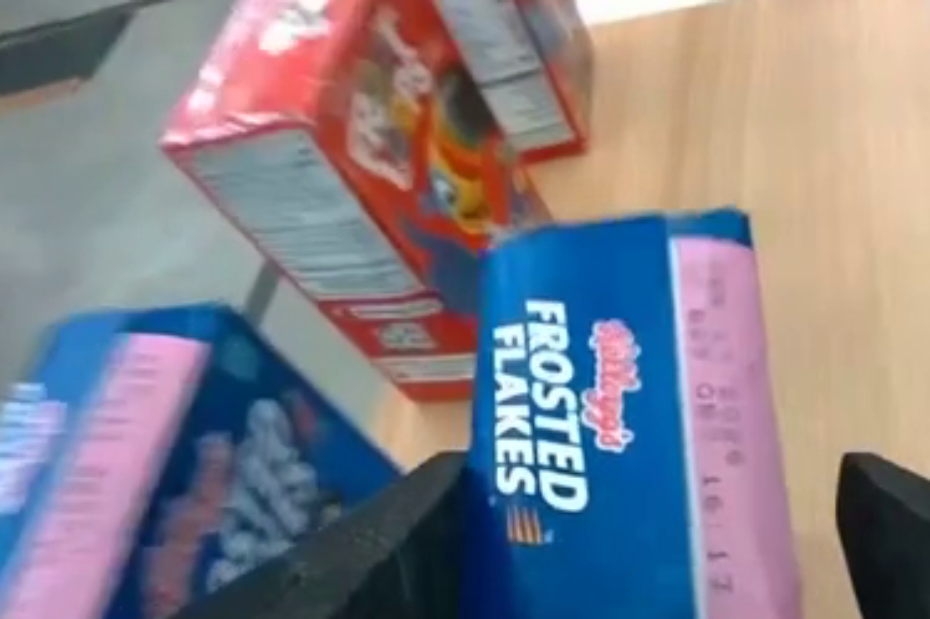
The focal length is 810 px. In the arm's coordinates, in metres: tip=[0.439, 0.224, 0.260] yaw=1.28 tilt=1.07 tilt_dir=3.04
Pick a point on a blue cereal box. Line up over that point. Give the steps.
Blue cereal box: pixel (170, 458)
Going straight down, the gripper lands at: (658, 485)
Error right in the picture ~ -0.073 m
Error up in the picture ~ 0.010 m
Picture right, in the arm's axes = (cos(yaw), sin(yaw)) = (cos(1.28), sin(1.28)) = (0.287, 0.958)
Picture up, in the arm's axes = (-sin(yaw), cos(yaw)) = (-0.958, 0.287)
Move = error right * picture right + error up * picture up = -0.073 * (0.287, 0.958) + 0.010 * (-0.958, 0.287) = (-0.031, -0.067) m
Target = tip + move = (0.439, 0.224) + (-0.031, -0.067) = (0.408, 0.157) m
Length of the move = sqrt((-0.031)**2 + (-0.067)**2) = 0.074 m
Already lined up (within 0.02 m)? 0.074 >= 0.02, so no
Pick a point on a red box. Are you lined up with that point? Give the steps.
Red box: pixel (336, 140)
Going straight down, the gripper lands at: (658, 485)
Error right in the picture ~ -0.066 m
Error up in the picture ~ 0.094 m
Picture right, in the arm's axes = (cos(yaw), sin(yaw)) = (cos(1.28), sin(1.28)) = (0.287, 0.958)
Picture up, in the arm's axes = (-sin(yaw), cos(yaw)) = (-0.958, 0.287)
Move = error right * picture right + error up * picture up = -0.066 * (0.287, 0.958) + 0.094 * (-0.958, 0.287) = (-0.109, -0.036) m
Target = tip + move = (0.439, 0.224) + (-0.109, -0.036) = (0.330, 0.188) m
Length of the move = sqrt((-0.109)**2 + (-0.036)**2) = 0.115 m
Lined up (within 0.02 m)? 0.115 >= 0.02, so no
